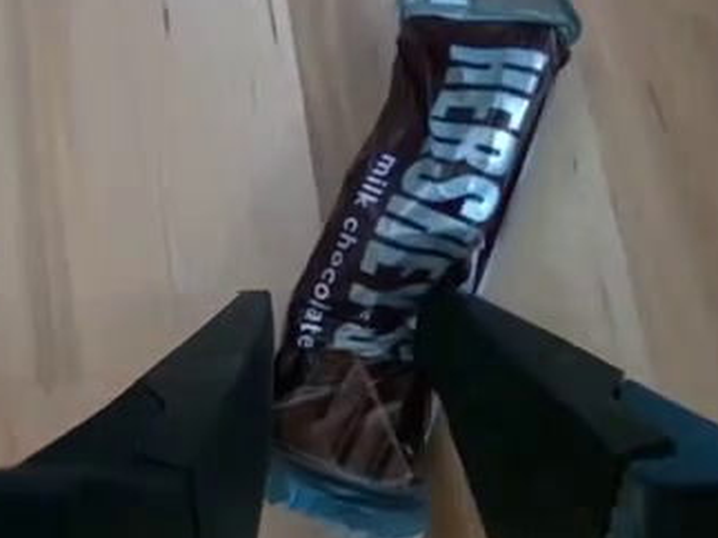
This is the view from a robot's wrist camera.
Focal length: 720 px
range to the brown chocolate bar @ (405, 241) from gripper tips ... 3 centimetres
